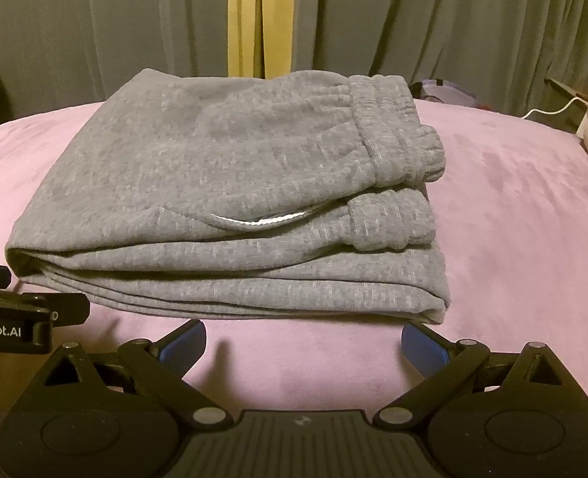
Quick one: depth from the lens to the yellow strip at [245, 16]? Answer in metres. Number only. 0.787
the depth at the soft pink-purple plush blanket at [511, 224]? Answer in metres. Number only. 0.222
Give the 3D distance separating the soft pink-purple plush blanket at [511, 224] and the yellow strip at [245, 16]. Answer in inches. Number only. 37.1
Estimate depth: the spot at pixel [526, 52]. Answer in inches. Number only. 29.4
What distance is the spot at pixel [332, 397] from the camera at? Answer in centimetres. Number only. 13.9
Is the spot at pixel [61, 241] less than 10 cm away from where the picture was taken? no
